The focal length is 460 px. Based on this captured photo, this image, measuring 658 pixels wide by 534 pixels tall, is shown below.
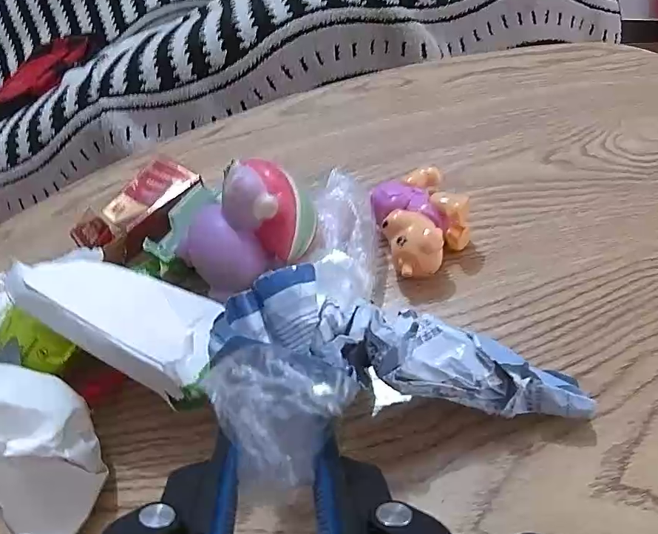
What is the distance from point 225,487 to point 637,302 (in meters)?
0.180

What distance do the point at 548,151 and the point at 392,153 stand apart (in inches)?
4.01

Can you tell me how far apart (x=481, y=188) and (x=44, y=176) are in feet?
2.714

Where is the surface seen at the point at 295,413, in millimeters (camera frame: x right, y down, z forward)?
(-8, 36, 106)

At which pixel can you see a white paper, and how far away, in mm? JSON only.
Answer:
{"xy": [32, 442], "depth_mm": 131}

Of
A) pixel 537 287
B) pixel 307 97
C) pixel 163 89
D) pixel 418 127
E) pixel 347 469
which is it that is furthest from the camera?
pixel 163 89

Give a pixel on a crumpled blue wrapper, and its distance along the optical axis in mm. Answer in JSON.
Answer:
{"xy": [460, 368], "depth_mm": 133}

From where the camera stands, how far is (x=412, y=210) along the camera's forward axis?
20.4cm

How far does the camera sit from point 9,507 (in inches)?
4.61

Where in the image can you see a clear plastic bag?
(276, 405)

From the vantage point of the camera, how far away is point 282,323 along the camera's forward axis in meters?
0.122

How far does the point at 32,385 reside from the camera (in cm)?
14.6

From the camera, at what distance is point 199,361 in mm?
151

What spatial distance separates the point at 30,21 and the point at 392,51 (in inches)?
42.31

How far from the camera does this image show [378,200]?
214mm

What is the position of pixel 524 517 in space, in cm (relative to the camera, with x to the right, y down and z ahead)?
(6.6, 7.8, 12.0)

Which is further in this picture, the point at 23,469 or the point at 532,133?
the point at 532,133

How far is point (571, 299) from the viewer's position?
6.94 inches

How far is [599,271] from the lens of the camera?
183mm

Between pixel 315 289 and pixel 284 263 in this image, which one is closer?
pixel 315 289
